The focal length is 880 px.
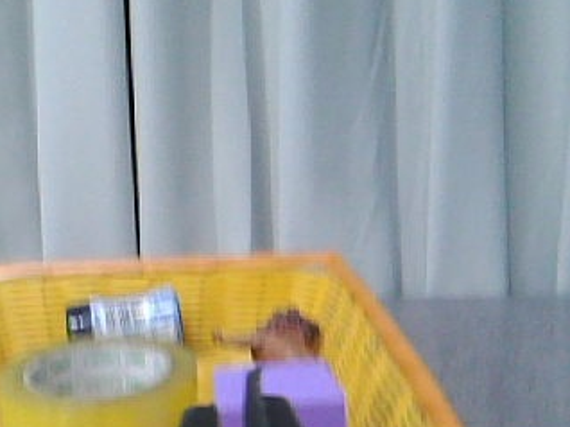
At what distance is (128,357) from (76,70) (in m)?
0.334

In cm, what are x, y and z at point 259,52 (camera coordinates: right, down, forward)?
(-2.3, -14.1, 78.0)

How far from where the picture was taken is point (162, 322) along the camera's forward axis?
23.80 inches

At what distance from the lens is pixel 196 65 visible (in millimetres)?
777

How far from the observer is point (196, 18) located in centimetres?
76.7

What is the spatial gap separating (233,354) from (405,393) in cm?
22.7

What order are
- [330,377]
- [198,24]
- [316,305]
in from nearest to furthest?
[330,377], [316,305], [198,24]

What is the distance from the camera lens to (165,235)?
79.8 cm

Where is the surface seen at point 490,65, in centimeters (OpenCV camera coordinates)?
(17.6, -12.7, 78.0)

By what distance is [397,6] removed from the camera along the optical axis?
78.6 centimetres

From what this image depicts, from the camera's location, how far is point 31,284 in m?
0.633

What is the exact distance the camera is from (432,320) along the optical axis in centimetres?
76.3

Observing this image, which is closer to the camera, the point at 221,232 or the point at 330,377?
the point at 330,377

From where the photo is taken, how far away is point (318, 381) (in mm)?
427

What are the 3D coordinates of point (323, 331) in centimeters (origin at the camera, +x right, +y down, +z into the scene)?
(2.7, 8.3, 62.4)

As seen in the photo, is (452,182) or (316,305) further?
(452,182)

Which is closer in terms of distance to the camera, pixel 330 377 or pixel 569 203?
pixel 330 377

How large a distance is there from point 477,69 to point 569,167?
0.125m

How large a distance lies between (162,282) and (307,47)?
24.7cm

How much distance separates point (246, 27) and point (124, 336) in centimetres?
31.5

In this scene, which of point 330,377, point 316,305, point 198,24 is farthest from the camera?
point 198,24

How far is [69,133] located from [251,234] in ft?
0.617

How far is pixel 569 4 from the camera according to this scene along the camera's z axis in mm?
784
